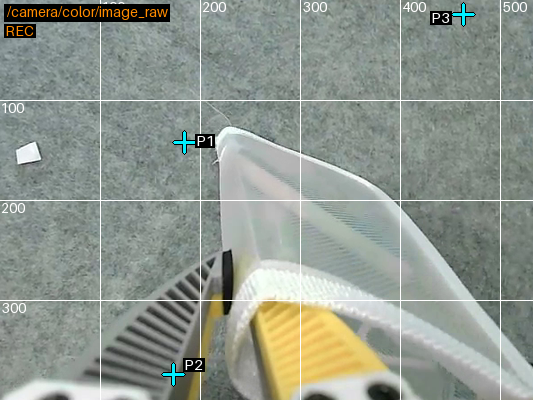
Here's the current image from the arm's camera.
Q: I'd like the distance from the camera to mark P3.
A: ~34.5 centimeters
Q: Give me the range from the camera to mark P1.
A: ~28.9 centimeters
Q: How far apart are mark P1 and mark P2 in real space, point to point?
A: ~22.5 centimeters
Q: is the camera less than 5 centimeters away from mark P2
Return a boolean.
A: False
